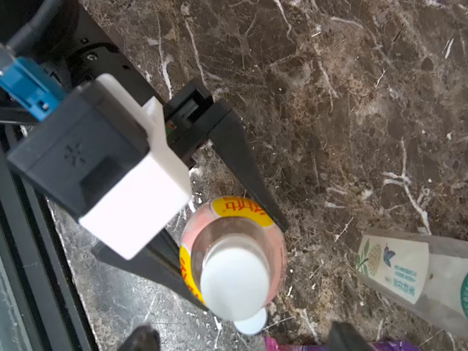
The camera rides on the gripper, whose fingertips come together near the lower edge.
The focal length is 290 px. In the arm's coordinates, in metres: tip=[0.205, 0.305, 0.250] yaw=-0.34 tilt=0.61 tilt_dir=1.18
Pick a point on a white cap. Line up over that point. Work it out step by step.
White cap: at (225, 296)
Where the gripper would land: (242, 302)
Offset right in the picture ≈ -0.008 m
Offset up in the picture ≈ 0.004 m
Picture right, in the arm's axes = (cos(yaw), sin(yaw)) = (cos(-0.34), sin(-0.34)) = (0.943, -0.333)
Picture up, in the arm's axes = (-sin(yaw), cos(yaw)) = (0.333, 0.943)
Move = offset right × picture right + offset up × picture up = -0.008 × (0.943, -0.333) + 0.004 × (0.333, 0.943) = (-0.006, 0.006) m
New position = tip + move = (0.205, 0.305) + (-0.006, 0.006) = (0.199, 0.311) m
Length of the move = √((-0.006)² + 0.006²) = 0.008 m
Lined up before moving (within 0.02 m)? 0.008 < 0.02, so yes
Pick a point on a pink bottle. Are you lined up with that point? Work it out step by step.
Pink bottle: at (255, 262)
Where the gripper would land: (242, 302)
Offset right in the picture ≈ 0.005 m
Offset up in the picture ≈ 0.018 m
Picture right, in the arm's axes = (cos(yaw), sin(yaw)) = (cos(-0.34), sin(-0.34)) = (0.943, -0.333)
Picture up, in the arm's axes = (-sin(yaw), cos(yaw)) = (0.333, 0.943)
Move = offset right × picture right + offset up × picture up = 0.005 × (0.943, -0.333) + 0.018 × (0.333, 0.943) = (0.011, 0.015) m
New position = tip + move = (0.205, 0.305) + (0.011, 0.015) = (0.216, 0.320) m
Length of the move = √(0.011² + 0.015²) = 0.019 m
Lined up (within 0.02 m)? 0.019 < 0.02, so yes
